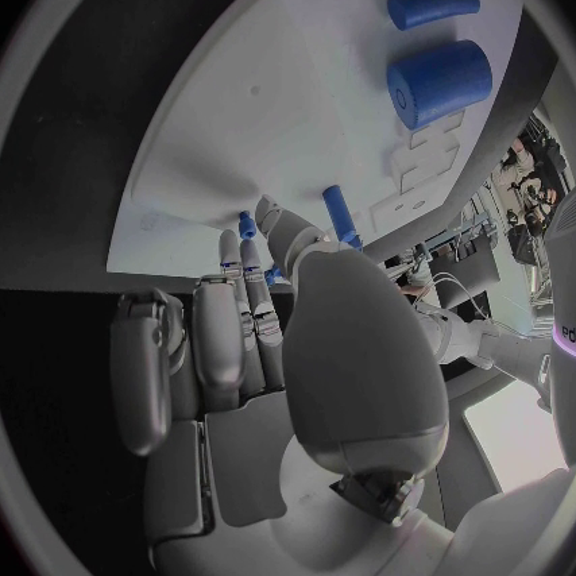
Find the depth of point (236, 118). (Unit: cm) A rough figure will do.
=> 8
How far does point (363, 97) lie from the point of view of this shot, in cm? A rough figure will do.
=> 8
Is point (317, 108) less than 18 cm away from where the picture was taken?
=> Yes.
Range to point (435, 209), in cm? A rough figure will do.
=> 31
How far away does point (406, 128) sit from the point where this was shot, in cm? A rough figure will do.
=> 10
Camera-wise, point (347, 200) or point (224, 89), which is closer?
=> point (224, 89)
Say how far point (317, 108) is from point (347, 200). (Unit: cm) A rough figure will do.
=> 11
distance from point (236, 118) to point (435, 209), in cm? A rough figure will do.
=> 43
